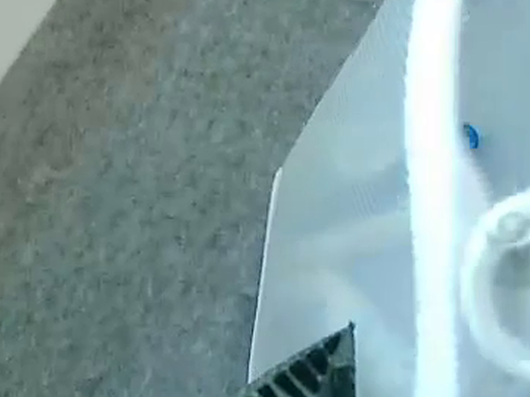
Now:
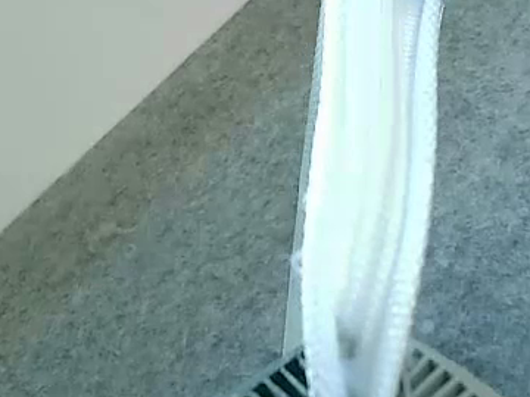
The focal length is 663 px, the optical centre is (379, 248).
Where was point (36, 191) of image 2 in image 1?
out of view
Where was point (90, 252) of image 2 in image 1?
[28, 202]
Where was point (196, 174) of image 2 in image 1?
[126, 97]
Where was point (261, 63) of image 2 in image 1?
out of view
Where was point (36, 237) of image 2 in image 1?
out of view
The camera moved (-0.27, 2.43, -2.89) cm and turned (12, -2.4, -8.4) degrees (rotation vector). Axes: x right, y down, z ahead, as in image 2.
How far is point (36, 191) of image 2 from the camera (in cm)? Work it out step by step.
Same point in image 1: out of view, so can't triangulate
Depth ~ 49.1 cm
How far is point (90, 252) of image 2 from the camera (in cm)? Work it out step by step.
Same point in image 1: (28, 202)
Lens distortion: small
With the camera's turn undone = (28, 202) rotated by (-12, 2.4, 8.4) degrees = (63, 293)
Disparity in y = 293 - 252 = 41 px
Pixels from centre = 293 - 248 = 45 px
Depth = (focal length * move down - pixels from centre * move ahead) / disparity = (663 * 2.43 - 45 * (-2.89)) / 41 = (1611.09 - (-130.05)) / 41 = 1741.14 / 41 = 42.5 cm
